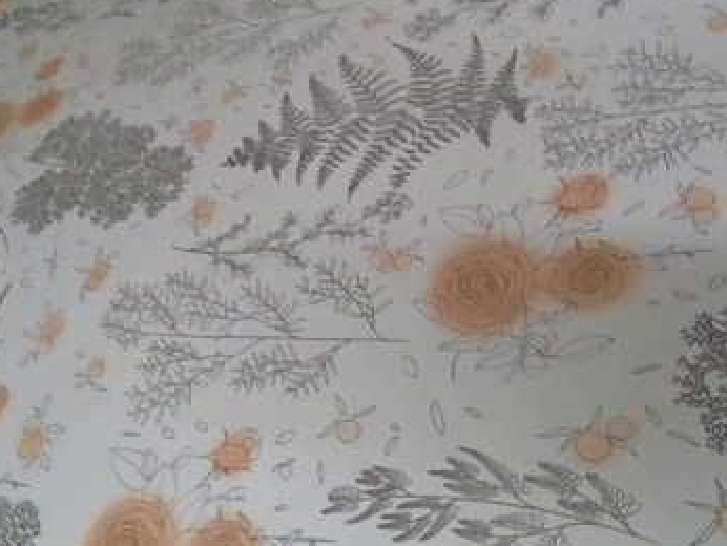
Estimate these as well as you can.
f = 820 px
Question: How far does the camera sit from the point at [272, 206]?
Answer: 0.396 meters or so.

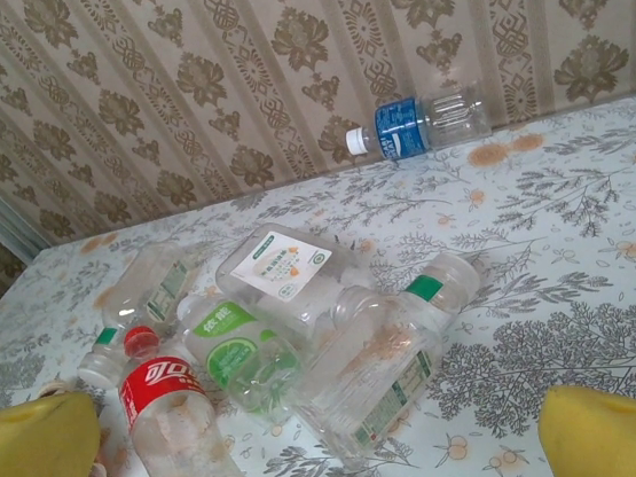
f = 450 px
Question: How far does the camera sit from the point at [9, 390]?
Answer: 0.522 meters or so.

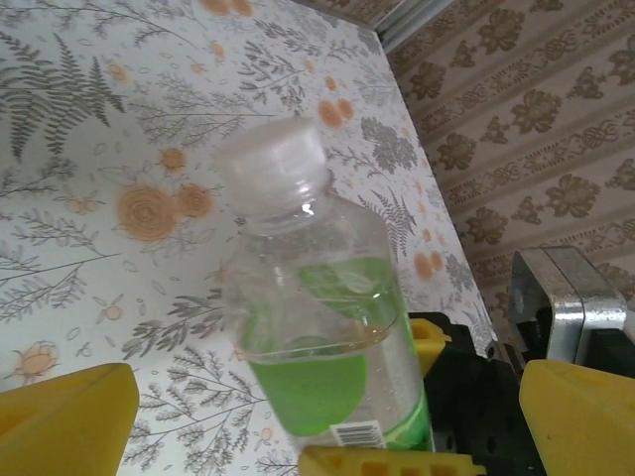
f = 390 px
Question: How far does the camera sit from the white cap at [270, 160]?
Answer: 0.099 meters or so.

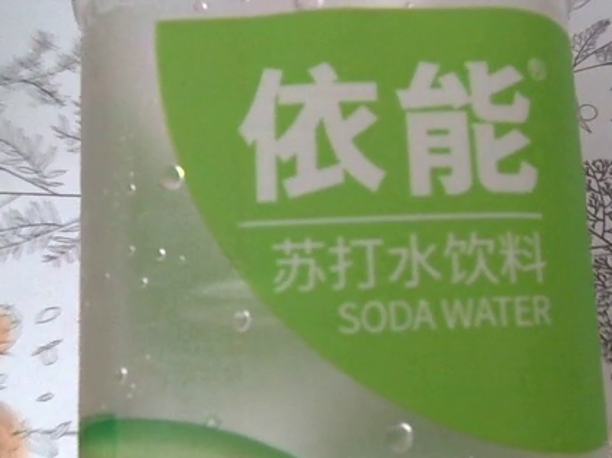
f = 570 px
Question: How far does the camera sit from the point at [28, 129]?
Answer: 0.220 meters or so.

